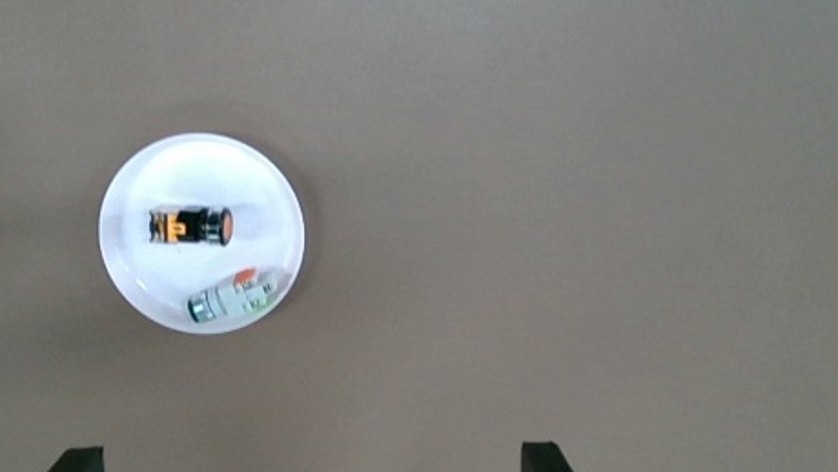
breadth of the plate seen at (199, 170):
18.4 cm
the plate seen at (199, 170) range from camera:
63.8 cm
